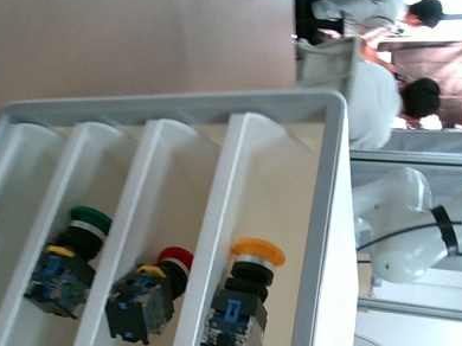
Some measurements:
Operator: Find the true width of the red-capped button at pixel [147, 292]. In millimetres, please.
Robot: 40 millimetres.
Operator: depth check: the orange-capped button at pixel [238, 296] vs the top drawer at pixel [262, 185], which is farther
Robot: The top drawer.
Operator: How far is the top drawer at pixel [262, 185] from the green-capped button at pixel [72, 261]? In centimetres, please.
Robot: 14.8 centimetres.
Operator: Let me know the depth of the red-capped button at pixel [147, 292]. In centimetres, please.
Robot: 29.3 centimetres.
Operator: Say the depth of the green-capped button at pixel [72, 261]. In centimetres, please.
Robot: 31.9 centimetres.
